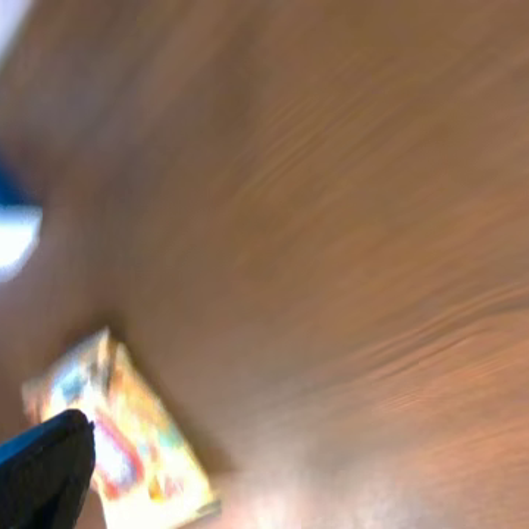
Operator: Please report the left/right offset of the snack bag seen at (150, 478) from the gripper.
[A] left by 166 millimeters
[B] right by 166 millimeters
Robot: [A] left by 166 millimeters
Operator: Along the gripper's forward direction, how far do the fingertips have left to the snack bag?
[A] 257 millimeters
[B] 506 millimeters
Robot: [A] 257 millimeters
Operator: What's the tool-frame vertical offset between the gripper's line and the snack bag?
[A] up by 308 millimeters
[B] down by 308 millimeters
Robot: [B] down by 308 millimeters
